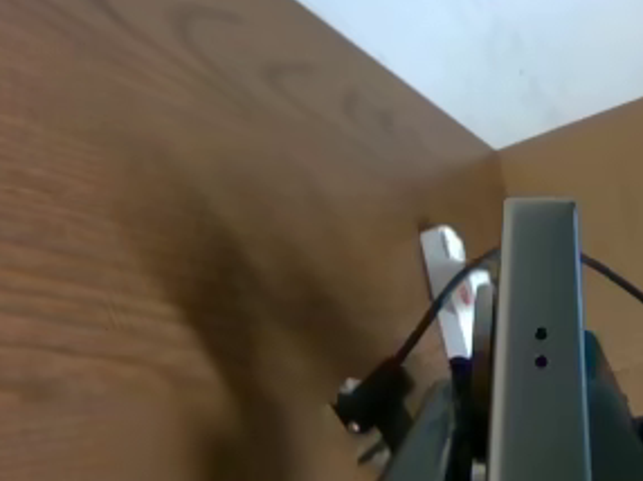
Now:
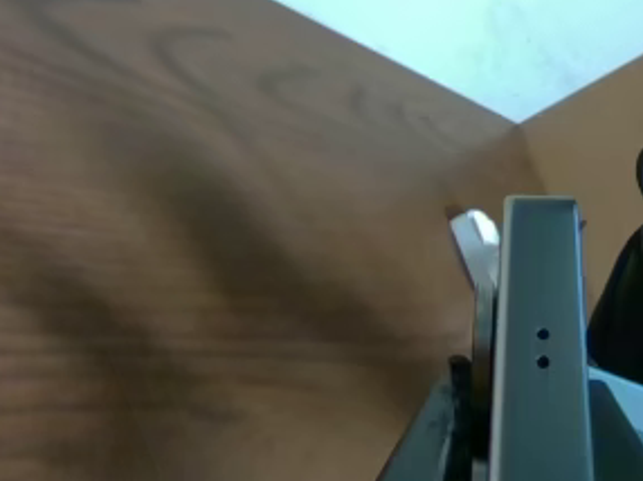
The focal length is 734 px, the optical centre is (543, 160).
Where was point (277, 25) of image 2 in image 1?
[288, 19]
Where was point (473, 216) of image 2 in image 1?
[443, 232]
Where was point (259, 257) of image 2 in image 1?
[241, 237]
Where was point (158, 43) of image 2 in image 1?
[179, 19]
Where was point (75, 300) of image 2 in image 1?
[70, 248]
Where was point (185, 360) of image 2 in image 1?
[161, 324]
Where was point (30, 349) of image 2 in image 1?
[24, 288]
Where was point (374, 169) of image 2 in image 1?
[357, 172]
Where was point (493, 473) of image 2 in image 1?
on the gripper
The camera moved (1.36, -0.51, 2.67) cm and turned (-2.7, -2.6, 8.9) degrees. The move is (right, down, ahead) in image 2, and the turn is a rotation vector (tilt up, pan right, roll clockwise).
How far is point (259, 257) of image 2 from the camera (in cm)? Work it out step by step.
In image 1: (241, 237)
Lens distortion: small
Corrected for the turn = (241, 237) rotated by (2.7, 2.6, -8.9) degrees = (293, 243)
Disparity in x = 293 - 259 = 34 px
Pixels from centre = 293 - 543 = -250 px
Depth = (focal length * move right - pixels from centre * move ahead) / disparity = (734 * 1.36 - (-250) * 2.67) / 34 = (998.24 - (-667.5)) / 34 = 1665.74 / 34 = 49.0 cm
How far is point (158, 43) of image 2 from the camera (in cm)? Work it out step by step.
In image 1: (179, 19)
Lens distortion: small
Corrected for the turn = (179, 19) rotated by (2.7, 2.6, -8.9) degrees = (197, 41)
Disparity in x = 197 - 158 = 39 px
Pixels from centre = 197 - 543 = -346 px
Depth = (focal length * move right - pixels from centre * move ahead) / disparity = (734 * 1.36 - (-346) * 2.67) / 39 = (998.24 - (-923.82)) / 39 = 1922.06 / 39 = 49.3 cm
